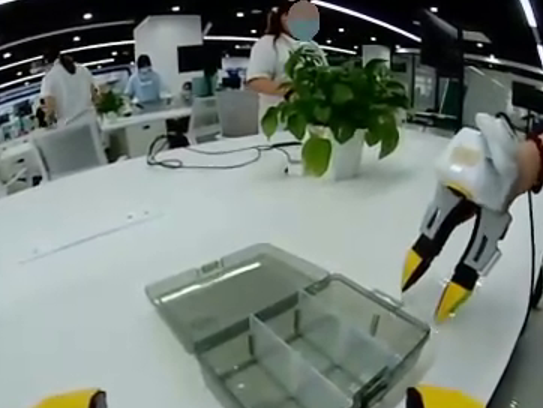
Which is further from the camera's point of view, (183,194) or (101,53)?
(101,53)

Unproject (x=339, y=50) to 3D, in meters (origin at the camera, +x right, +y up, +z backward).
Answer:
(1.280, 2.907, -5.345)

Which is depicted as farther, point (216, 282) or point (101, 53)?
point (101, 53)

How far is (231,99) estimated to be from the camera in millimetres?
2344

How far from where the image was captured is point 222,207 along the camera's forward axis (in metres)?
0.591

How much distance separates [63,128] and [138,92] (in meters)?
2.180

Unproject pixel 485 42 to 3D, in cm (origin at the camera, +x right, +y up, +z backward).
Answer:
(377.6, 304.2, -414.6)

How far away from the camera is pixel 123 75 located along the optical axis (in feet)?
17.644

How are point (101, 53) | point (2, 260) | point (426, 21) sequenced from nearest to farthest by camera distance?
point (2, 260), point (426, 21), point (101, 53)

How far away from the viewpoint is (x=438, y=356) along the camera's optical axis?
0.811 ft

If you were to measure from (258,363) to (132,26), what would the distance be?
625.2 cm

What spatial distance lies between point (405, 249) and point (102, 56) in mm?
6644

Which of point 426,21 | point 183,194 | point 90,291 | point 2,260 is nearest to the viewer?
point 90,291

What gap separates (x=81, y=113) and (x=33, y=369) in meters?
2.187

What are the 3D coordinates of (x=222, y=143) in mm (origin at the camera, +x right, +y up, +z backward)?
(-187, 240, -1215)

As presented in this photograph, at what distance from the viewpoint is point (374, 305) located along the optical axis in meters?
0.266

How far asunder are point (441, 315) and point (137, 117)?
3.008 metres

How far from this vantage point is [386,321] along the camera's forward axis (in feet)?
0.838

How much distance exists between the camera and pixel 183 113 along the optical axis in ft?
9.225

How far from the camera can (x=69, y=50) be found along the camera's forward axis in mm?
4775

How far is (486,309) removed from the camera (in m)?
0.304

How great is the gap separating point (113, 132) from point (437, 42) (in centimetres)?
275.0

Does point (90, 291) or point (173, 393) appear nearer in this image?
point (173, 393)
